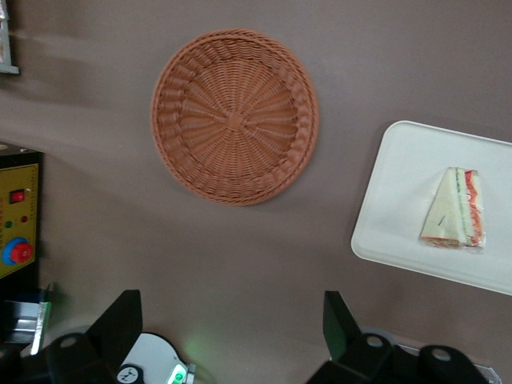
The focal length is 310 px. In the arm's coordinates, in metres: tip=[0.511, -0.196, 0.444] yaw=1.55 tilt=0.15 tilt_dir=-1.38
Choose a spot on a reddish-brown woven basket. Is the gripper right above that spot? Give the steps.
Reddish-brown woven basket: pixel (234, 116)
Going straight down, the gripper lands at: (283, 182)
Error right in the picture ≈ -0.090 m
Error up in the picture ≈ 0.115 m
Picture right, in the arm's axes = (cos(yaw), sin(yaw)) = (cos(1.55), sin(1.55)) = (0.021, 1.000)
Picture up, in the arm's axes = (-sin(yaw), cos(yaw)) = (-1.000, 0.021)
Move = error right · picture right + error up · picture up = -0.090 · (0.021, 1.000) + 0.115 · (-1.000, 0.021) = (-0.117, -0.088) m
New position = tip + move = (0.511, -0.196) + (-0.117, -0.088) = (0.394, -0.284) m
Distance to move = √((-0.117)² + (-0.088)²) = 0.146 m
Lined up (within 0.02 m)? 0.146 ≥ 0.02, so no
